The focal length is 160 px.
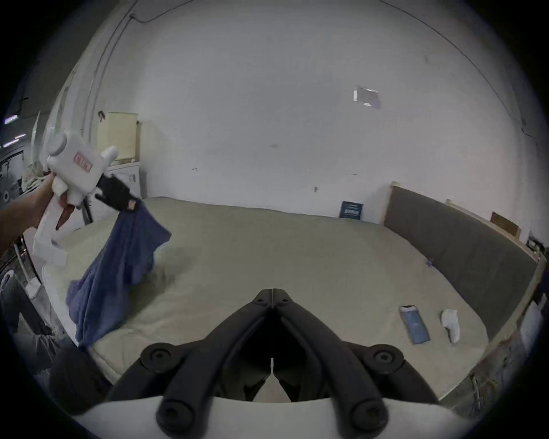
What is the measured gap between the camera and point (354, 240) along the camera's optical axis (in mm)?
776

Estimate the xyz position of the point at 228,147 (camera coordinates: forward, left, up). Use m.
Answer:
(1.114, 0.345, 0.542)

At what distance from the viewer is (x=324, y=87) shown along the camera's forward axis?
0.887 m

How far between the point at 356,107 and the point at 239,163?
97.8cm

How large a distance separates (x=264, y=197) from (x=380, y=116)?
3.641 ft

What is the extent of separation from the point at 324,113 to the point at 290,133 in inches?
11.41

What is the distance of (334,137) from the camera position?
101.1cm

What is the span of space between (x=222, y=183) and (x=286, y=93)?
2.778 feet

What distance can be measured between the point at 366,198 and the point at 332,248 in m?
0.692

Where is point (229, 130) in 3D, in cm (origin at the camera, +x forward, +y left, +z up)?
(106.9, 34.0, 66.6)

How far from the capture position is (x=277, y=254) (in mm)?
618

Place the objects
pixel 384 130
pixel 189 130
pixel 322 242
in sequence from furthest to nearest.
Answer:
pixel 189 130 > pixel 384 130 > pixel 322 242

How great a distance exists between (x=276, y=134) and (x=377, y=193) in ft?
2.895

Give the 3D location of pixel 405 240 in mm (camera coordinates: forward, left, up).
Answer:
(733, -756, -121)

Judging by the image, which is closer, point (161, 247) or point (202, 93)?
point (161, 247)

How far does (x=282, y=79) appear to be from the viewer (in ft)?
2.933

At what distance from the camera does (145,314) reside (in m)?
0.274

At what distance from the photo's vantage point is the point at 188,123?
1065mm

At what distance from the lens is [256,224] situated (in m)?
0.887

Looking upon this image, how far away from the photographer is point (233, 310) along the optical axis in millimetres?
357

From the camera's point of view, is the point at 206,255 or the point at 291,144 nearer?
the point at 206,255

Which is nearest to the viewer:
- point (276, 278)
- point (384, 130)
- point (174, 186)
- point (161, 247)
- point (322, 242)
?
point (276, 278)

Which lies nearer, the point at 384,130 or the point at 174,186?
the point at 384,130
